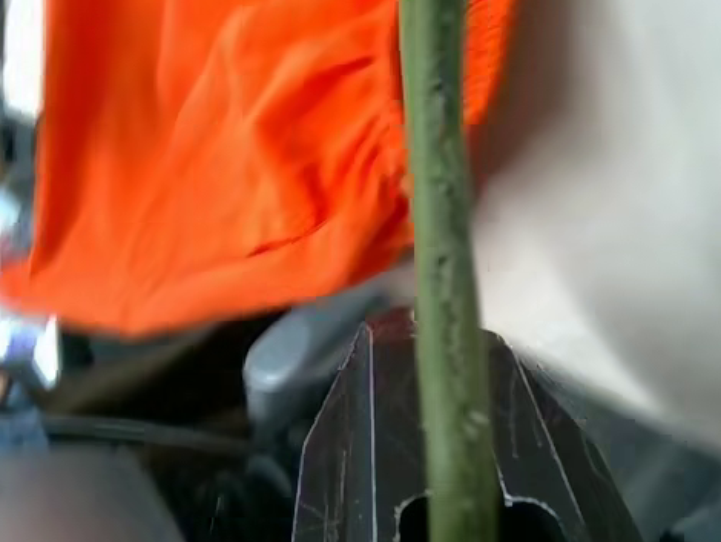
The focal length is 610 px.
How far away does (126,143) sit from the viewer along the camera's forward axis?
0.271m

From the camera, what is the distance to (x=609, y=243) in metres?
0.129

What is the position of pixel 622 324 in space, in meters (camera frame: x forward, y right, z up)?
(0.129, 0.057, -0.012)

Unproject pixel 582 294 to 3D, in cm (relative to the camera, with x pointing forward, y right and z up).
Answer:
(13.5, 5.0, -0.5)

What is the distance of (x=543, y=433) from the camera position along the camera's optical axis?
0.065 metres

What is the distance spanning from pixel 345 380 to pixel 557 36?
10.1 cm

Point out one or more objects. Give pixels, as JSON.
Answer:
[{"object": "hanger", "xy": [441, 235]}]

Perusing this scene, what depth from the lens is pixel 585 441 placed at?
6.6 centimetres

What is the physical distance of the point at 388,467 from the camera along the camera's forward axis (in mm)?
61

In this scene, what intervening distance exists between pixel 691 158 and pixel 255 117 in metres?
0.103

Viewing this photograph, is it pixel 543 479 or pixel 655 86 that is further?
pixel 655 86

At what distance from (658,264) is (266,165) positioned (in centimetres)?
9.6

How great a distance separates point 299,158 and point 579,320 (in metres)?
0.078

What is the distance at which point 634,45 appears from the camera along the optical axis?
0.397ft

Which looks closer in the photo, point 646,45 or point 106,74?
point 646,45

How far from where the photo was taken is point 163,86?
22.3cm

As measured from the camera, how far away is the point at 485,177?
0.489 feet

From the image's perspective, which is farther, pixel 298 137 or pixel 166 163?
pixel 166 163
